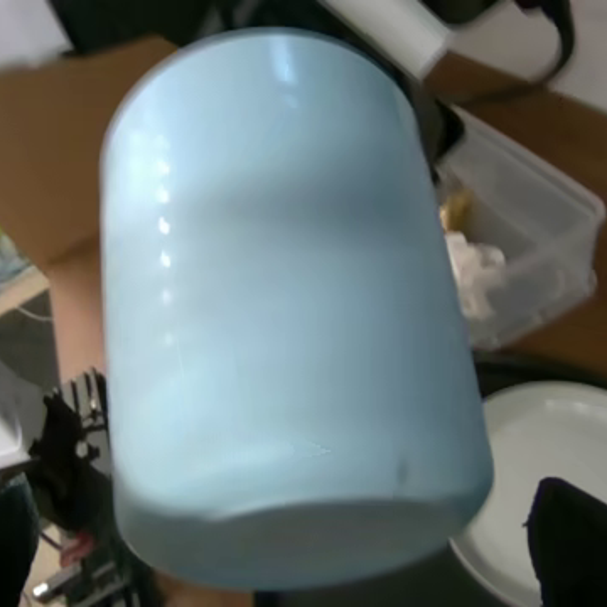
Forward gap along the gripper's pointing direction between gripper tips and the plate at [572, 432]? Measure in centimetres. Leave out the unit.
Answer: 30
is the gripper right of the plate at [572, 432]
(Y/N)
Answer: N
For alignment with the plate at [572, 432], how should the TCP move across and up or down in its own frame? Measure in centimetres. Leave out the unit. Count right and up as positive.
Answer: 24, -22
